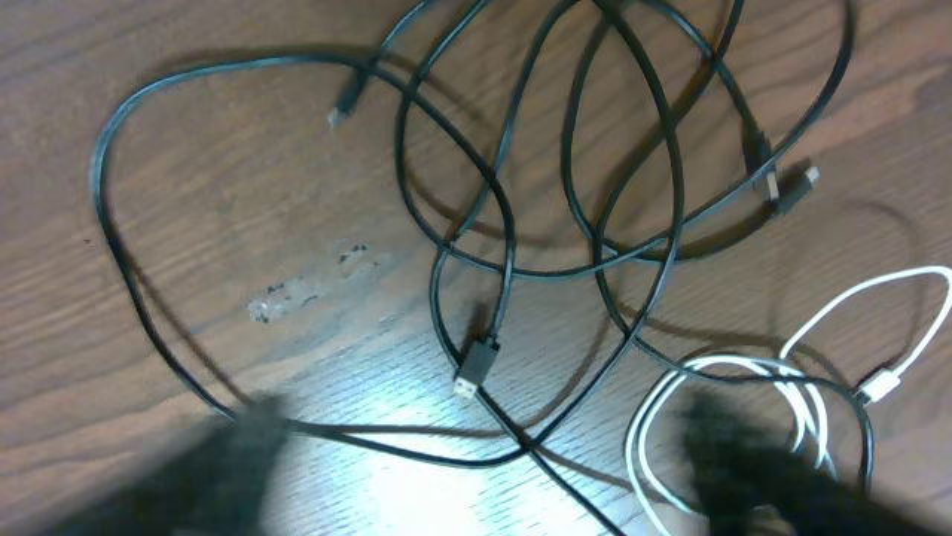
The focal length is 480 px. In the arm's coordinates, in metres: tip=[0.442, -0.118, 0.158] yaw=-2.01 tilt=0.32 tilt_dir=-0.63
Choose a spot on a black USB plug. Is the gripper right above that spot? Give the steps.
Black USB plug: pixel (484, 349)
Spot straight below the gripper: (454, 295)
Gap right in the image ≈ 0.016 m
Gap up in the image ≈ -0.027 m
Image right, in the arm's axes = (cos(yaw), sin(yaw)) = (cos(-2.01), sin(-2.01)) = (-0.425, -0.905)
Image up, in the arm's axes = (-sin(yaw), cos(yaw)) = (0.905, -0.425)
Move = gap right × image right + gap up × image up = 0.016 × (-0.425, -0.905) + (-0.027) × (0.905, -0.425) = (-0.031, -0.003) m
Goal = tip + move = (0.442, -0.118) + (-0.031, -0.003) = (0.411, -0.121) m
Distance to move = √((-0.031)² + (-0.003)²) = 0.031 m
Lined up (within 0.02 m)? 0.031 ≥ 0.02, so no
